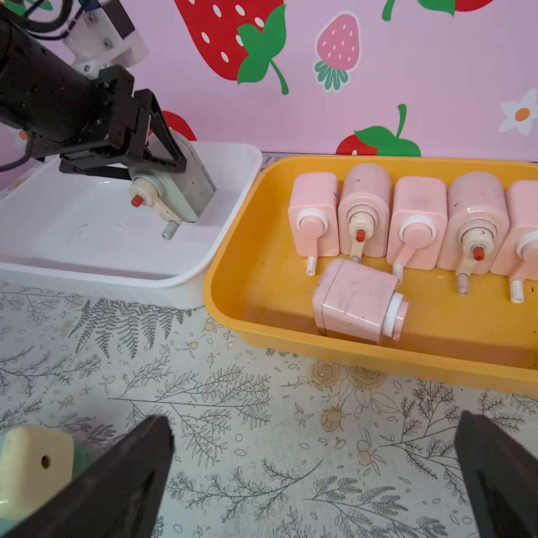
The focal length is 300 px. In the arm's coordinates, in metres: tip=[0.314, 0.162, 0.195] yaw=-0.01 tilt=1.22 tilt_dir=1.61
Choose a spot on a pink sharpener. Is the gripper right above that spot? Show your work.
Pink sharpener: at (357, 303)
Going straight down, the gripper lands at: (346, 513)
Offset right in the picture ≈ 0.023 m
Offset up in the picture ≈ 0.116 m
Picture right, in the arm's axes = (cos(yaw), sin(yaw)) = (cos(-0.01), sin(-0.01)) = (1.000, -0.010)
Picture up, in the arm's axes = (-sin(yaw), cos(yaw)) = (0.010, 1.000)
Move = offset right · picture right + offset up · picture up = 0.023 · (1.000, -0.010) + 0.116 · (0.010, 1.000) = (0.024, 0.116) m
Goal = tip + move = (0.314, 0.162) + (0.024, 0.116) = (0.338, 0.278) m
Distance to move = √(0.024² + 0.116²) = 0.118 m
Lined up (within 0.02 m)? 0.118 ≥ 0.02, so no
